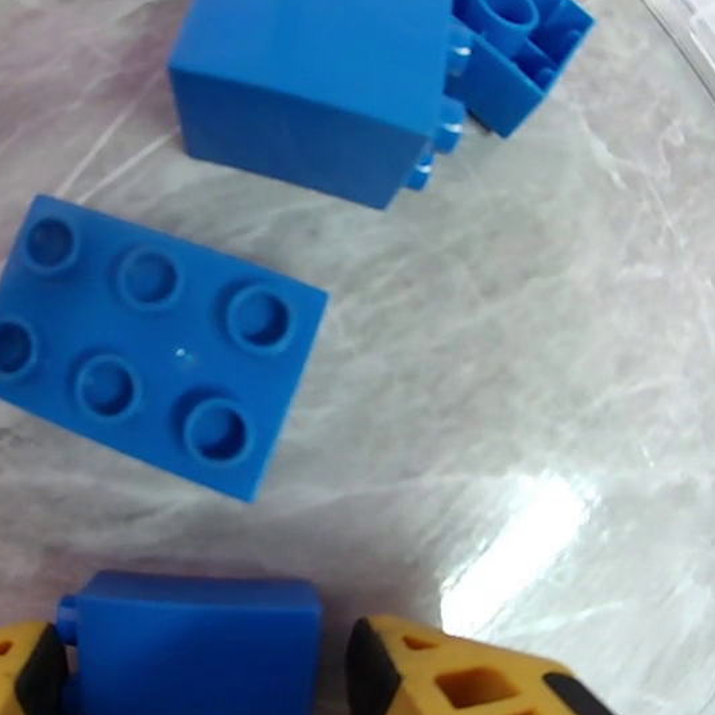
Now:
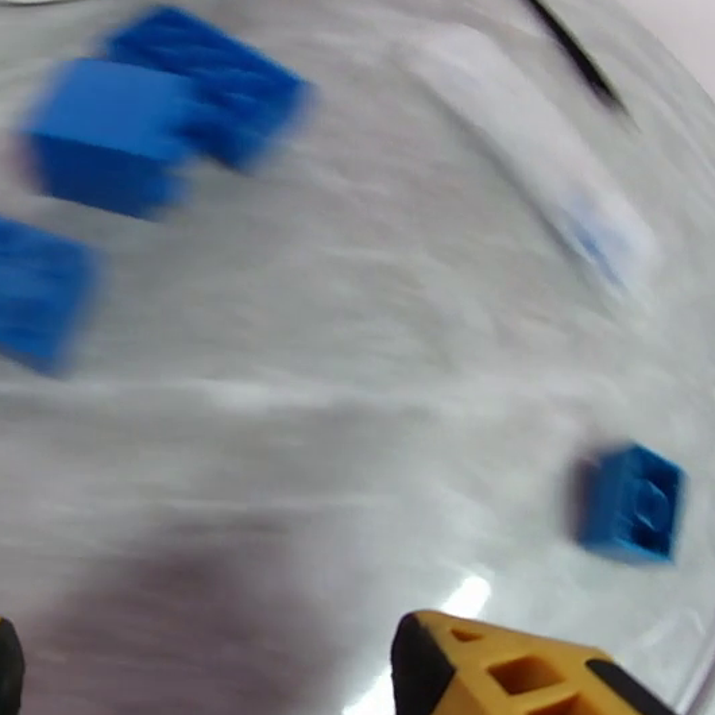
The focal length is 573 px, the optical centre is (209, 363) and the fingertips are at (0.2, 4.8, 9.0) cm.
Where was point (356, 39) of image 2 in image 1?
out of view
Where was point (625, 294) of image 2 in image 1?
out of view
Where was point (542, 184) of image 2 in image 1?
out of view
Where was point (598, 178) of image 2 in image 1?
out of view
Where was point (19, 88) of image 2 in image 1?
out of view
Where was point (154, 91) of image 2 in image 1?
[416, 14]
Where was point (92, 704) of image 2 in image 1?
out of view
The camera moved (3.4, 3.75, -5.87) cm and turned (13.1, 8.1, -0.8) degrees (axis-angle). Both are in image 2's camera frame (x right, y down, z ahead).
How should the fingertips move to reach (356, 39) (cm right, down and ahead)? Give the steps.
In image 1: out of view, so can't triangulate
Estimated depth ≈ 19.9 cm
Right of the camera ≈ 6.1 cm
Down from the camera ≈ -13.3 cm
From the fingertips = (right, down, depth) - fingertips = (6.1, -13.3, 19.9) - (0.2, 4.8, 9.0) = (5.9, -18.1, 10.9) cm
If I closed now, would that point be between the fingertips? no
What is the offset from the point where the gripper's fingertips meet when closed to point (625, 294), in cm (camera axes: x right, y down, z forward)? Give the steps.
In image 1: out of view, so can't triangulate
Estimated depth ≈ 15.9 cm
Right of the camera ≈ 14.9 cm
Down from the camera ≈ -2.5 cm
From the fingertips = (right, down, depth) - fingertips = (14.9, -2.5, 15.9) - (0.2, 4.8, 9.0) = (14.7, -7.3, 6.9) cm
If I closed now, would that point be between the fingertips? no
